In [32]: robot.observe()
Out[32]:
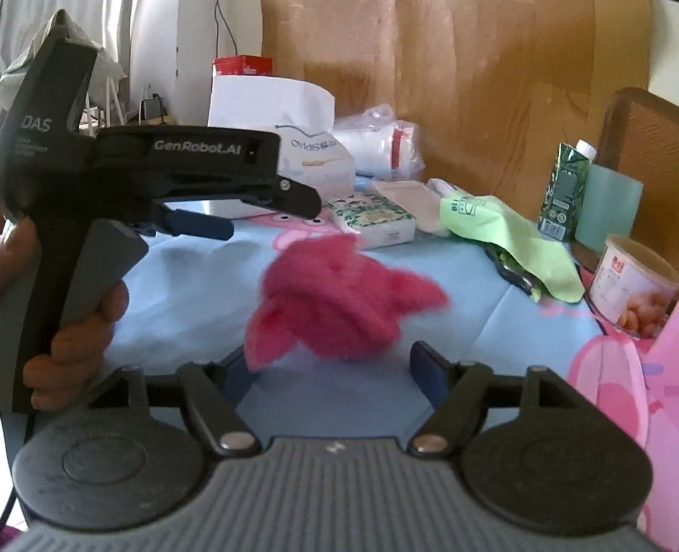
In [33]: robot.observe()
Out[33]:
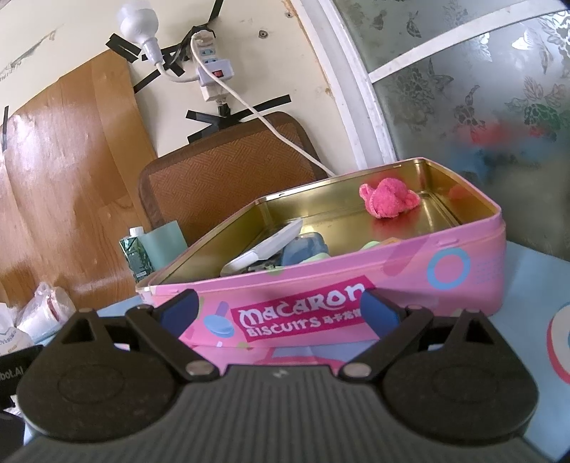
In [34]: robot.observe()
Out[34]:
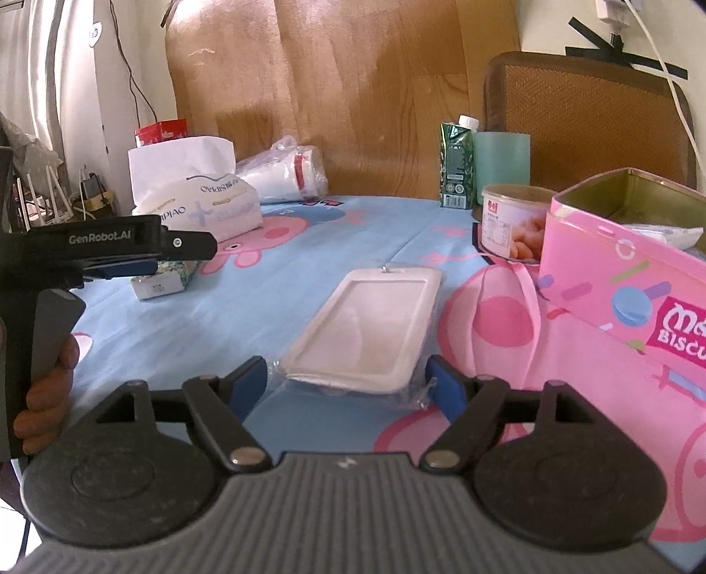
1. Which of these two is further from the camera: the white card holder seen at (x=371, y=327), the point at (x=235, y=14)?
The point at (x=235, y=14)
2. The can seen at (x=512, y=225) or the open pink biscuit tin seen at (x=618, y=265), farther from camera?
The can
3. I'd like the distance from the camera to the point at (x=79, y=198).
0.644 m
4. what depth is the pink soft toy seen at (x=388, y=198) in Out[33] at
0.331 m
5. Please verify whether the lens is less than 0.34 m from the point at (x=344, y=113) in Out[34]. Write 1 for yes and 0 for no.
0
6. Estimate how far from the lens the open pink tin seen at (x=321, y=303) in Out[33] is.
0.161 m
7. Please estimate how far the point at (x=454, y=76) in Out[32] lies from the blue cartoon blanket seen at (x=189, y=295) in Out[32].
0.464 m
